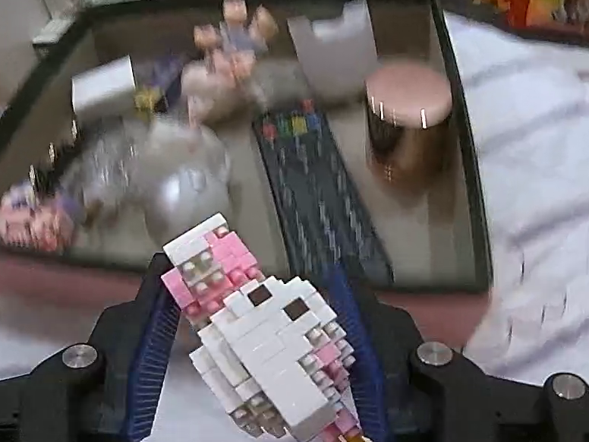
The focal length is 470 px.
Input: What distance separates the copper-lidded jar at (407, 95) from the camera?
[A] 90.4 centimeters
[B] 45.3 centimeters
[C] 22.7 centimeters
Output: C
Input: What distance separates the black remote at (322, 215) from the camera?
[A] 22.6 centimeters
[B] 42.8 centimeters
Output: A
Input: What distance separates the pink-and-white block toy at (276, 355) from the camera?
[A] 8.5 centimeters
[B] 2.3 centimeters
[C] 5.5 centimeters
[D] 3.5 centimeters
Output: A
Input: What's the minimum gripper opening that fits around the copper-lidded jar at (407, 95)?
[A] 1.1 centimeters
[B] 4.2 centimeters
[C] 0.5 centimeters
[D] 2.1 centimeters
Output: B
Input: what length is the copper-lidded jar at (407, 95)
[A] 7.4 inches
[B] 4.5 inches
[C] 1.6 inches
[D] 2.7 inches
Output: D
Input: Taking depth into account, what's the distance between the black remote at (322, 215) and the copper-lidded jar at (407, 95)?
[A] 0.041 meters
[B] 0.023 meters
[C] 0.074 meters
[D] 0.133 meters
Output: C
